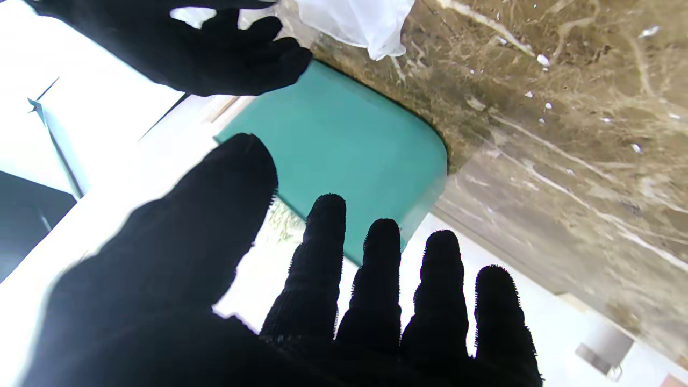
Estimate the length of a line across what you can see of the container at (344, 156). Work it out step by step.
True size ~ 14.5 cm
Edges: (293, 212), (389, 99)
Apparent size = sqrt((389 - 293)**2 + (212 - 99)**2) = 148 px
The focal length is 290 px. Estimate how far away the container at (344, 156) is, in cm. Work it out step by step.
Distance = focal length * true size / apparent size = 290 * 14.5 / 148 = 28.4 cm
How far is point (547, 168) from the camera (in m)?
0.222
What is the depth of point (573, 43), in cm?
13.5
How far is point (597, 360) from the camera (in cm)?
44.3
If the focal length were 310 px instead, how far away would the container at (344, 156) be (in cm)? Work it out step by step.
Distance = focal length * true size / apparent size = 310 * 14.5 / 148 = 30.4 cm
